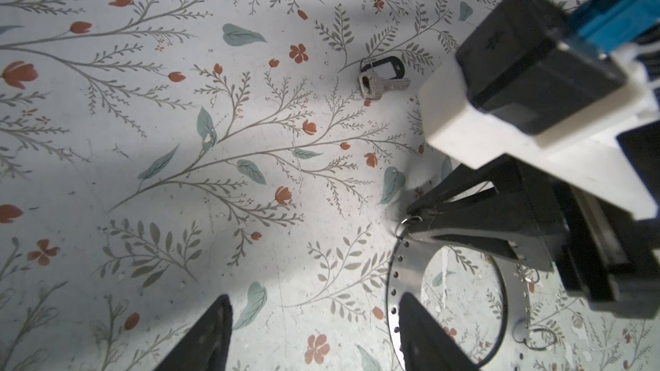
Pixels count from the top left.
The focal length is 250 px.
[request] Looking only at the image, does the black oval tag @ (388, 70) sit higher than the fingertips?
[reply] Yep.
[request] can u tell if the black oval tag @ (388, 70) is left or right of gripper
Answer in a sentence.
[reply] In this image, the black oval tag @ (388, 70) sits on the gripper's right.
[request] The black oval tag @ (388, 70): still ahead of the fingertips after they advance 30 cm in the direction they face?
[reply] nope
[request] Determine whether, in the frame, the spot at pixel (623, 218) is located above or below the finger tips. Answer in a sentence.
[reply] The spot at pixel (623, 218) appears above the finger tips in the frame.
